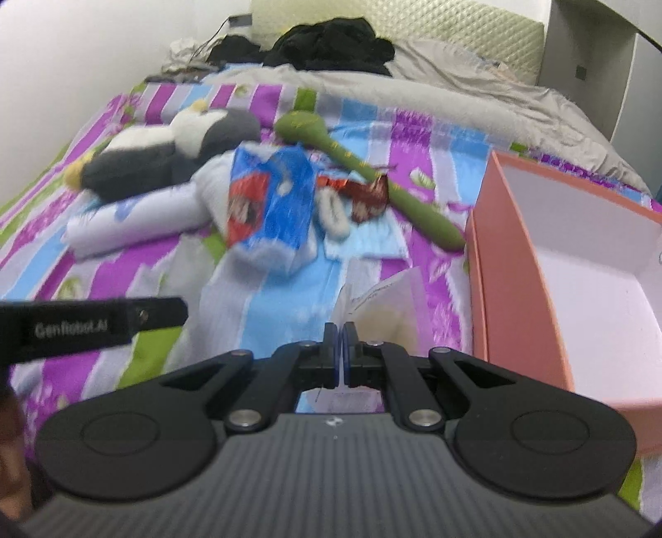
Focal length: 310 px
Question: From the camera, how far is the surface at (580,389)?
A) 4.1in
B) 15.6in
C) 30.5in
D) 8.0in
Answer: D)

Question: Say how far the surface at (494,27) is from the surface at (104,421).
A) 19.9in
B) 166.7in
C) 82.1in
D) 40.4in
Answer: C)

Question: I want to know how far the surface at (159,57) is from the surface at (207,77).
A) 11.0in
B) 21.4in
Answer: B)

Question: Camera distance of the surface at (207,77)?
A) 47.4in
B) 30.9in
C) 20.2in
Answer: A)

